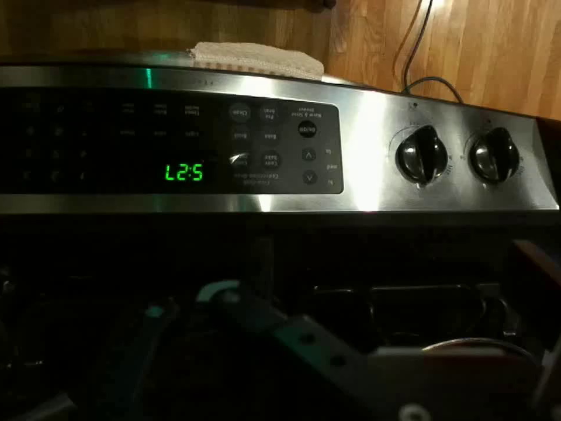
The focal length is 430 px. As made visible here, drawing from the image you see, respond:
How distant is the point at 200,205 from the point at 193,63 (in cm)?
22.6

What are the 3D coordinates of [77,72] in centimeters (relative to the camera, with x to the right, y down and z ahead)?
(-16.8, -11.5, 36.6)

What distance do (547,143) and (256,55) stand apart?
337 mm

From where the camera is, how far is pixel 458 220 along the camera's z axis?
388 mm

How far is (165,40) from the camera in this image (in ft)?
3.811

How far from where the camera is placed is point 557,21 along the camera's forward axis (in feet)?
4.154

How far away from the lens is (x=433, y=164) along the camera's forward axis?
0.394 m

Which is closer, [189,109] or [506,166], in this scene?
[189,109]

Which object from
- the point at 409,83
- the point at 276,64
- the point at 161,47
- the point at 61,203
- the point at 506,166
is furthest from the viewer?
the point at 409,83

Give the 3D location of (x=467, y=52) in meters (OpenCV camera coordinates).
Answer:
(0.564, -0.476, 1.263)

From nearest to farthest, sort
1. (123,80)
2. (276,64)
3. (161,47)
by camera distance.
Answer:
1. (123,80)
2. (276,64)
3. (161,47)

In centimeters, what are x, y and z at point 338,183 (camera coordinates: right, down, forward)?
(5.2, -2.4, 37.8)

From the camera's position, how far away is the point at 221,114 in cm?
37.5

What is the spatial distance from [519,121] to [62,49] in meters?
1.125

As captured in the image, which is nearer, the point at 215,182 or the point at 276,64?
the point at 215,182

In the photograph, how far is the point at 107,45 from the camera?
1151mm

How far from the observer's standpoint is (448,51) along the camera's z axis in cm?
125.4

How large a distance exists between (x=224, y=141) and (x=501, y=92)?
124.0 cm

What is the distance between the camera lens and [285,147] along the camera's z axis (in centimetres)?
37.8

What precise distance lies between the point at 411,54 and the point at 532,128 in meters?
0.906

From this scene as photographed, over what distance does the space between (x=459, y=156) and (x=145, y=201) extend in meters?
0.287

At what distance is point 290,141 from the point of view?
380 mm

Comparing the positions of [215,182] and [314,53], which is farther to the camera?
[314,53]
